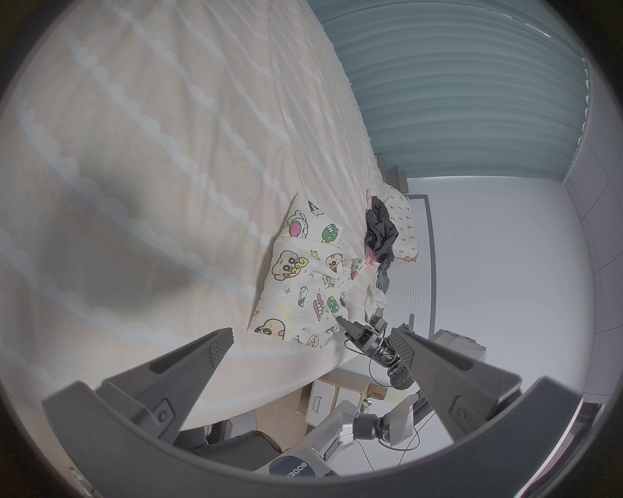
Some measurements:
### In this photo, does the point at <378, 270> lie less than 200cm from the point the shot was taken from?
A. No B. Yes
B. Yes

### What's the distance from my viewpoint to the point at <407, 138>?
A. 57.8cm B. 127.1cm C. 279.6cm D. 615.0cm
B. 127.1cm

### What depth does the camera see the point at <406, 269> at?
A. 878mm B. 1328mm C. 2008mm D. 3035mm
B. 1328mm

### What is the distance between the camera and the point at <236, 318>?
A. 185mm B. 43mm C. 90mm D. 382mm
A. 185mm

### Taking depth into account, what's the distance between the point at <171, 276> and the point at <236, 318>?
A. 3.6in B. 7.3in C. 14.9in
A. 3.6in

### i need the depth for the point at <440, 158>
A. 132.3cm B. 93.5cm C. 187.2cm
A. 132.3cm

